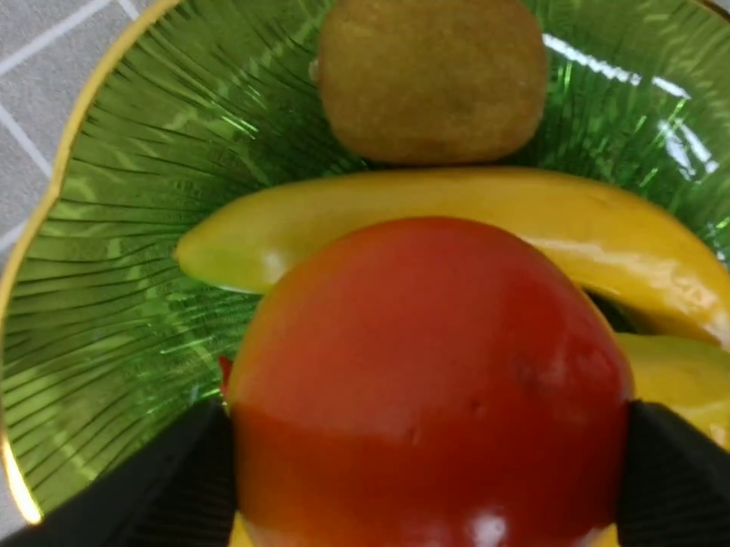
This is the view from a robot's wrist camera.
- What's the camera depth reading for the plate at (115, 303) (centimeters)?
- The camera is 19.8 cm from the plate at (115, 303).
- What's the camera's distance to the spot at (481, 401) (centimeters)?
- Looks like 9.3 cm.
